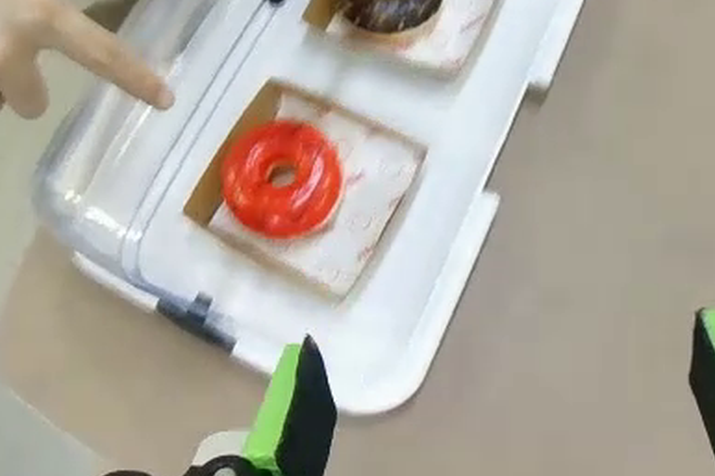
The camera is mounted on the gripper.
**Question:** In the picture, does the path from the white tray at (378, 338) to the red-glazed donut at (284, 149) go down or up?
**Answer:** up

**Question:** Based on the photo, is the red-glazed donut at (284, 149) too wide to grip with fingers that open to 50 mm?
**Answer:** yes

